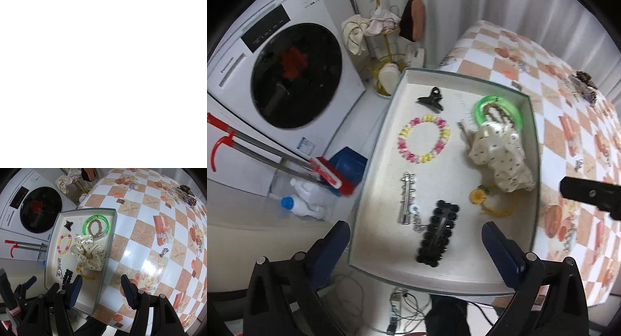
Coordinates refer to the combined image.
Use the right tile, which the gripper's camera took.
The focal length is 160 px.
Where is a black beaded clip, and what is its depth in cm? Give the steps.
Pixel: (438, 240)
Edges: (426, 229), (450, 238)
Size in the image = √((450 - 426)² + (238 - 229)²) = 26 px
Real size ≈ 3.0 cm
Distance = focal length × real size / size in the image = 160 × 3.0 / 26 = 18.5 cm
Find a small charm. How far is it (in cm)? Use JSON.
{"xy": [407, 199], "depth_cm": 19.4}
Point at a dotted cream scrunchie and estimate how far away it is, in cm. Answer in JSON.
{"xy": [500, 155], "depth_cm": 15.2}
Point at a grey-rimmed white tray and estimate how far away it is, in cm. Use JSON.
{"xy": [535, 160], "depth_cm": 17.1}
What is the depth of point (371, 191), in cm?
19.8
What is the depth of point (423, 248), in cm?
17.6
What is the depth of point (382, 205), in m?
0.196
